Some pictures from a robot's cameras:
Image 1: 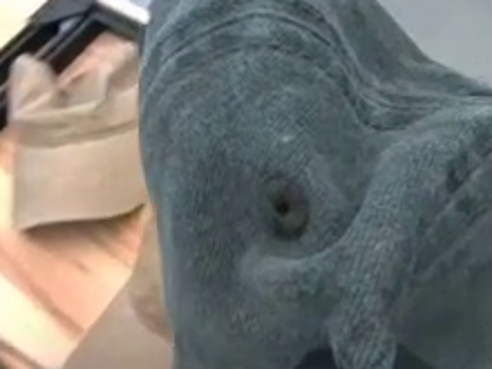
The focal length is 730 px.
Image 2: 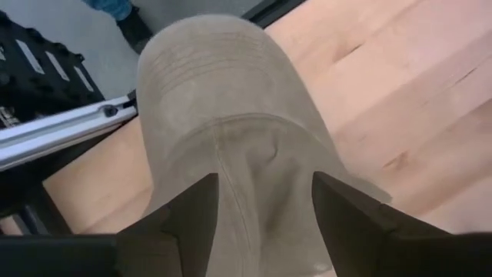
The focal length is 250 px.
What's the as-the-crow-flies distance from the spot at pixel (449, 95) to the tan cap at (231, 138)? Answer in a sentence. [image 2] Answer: The actual distance between the spot at pixel (449, 95) and the tan cap at (231, 138) is close to 0.183 m.
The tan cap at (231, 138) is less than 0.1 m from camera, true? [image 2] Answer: No
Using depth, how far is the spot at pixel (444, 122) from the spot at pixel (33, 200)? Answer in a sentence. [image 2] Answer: The spot at pixel (33, 200) lies at a distance from the spot at pixel (444, 122) of about 0.343 m.
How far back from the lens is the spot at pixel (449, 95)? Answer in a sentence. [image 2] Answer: In camera coordinates, the spot at pixel (449, 95) has a depth of 0.199 m.
